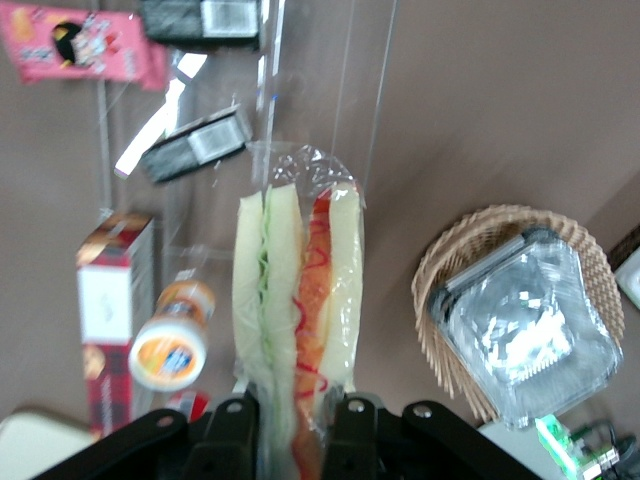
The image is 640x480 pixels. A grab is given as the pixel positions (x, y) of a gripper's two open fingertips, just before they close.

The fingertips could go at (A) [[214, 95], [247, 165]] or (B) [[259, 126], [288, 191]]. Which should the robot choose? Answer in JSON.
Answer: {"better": "A", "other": "finger_hits_object"}

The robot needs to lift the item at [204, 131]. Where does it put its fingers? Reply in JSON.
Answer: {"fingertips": [[187, 109], [219, 174]]}

